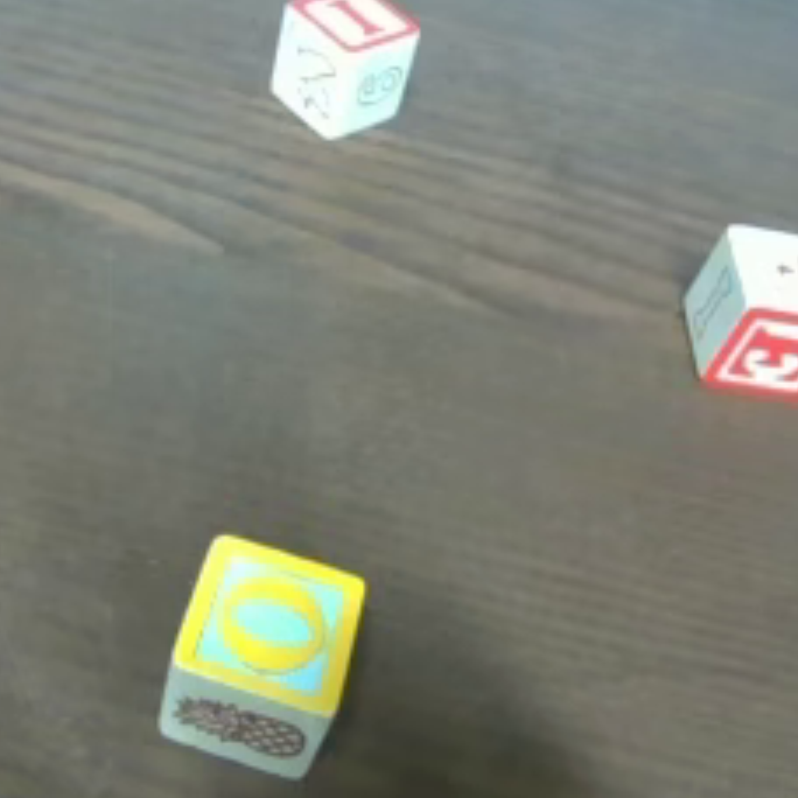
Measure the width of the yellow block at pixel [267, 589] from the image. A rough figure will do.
3 centimeters
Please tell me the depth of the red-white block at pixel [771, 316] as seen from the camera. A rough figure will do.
28 centimeters
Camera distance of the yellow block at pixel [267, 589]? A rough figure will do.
21 centimeters
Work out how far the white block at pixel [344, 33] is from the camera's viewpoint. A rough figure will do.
33 centimeters
